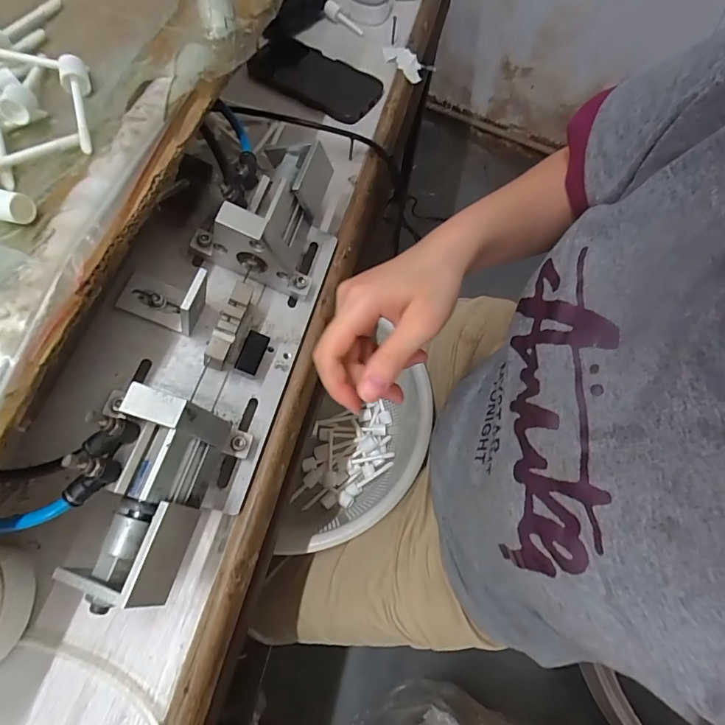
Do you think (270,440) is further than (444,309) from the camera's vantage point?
Yes

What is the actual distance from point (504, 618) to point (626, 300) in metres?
0.32

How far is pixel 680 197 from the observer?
226 millimetres

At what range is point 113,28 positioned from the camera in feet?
1.17

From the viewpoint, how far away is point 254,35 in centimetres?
35.8

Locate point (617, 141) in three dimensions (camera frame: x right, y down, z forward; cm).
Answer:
(17.2, -15.0, 29.2)

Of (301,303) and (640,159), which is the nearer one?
(640,159)

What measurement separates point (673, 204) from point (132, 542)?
373 millimetres

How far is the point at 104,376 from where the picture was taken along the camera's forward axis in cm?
33.5

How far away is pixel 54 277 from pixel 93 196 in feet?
0.20

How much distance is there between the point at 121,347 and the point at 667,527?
368 mm

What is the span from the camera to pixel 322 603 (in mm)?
501

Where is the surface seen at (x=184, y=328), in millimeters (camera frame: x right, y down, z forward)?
(-150, -29, 363)

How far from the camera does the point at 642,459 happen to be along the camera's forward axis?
20.1 cm

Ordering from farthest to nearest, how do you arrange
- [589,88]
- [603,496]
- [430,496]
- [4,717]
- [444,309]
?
[589,88] → [430,496] → [4,717] → [444,309] → [603,496]

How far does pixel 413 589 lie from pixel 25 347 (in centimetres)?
40.8

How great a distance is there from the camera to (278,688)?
864 mm

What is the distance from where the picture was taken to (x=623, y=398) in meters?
0.22

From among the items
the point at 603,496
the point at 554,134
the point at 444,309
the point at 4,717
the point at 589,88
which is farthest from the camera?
the point at 554,134

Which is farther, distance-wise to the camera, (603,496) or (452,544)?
(452,544)

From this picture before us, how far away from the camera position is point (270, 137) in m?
0.50

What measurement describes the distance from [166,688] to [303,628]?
0.23 metres

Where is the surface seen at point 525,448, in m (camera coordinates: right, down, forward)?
(0.096, 0.051, 0.254)
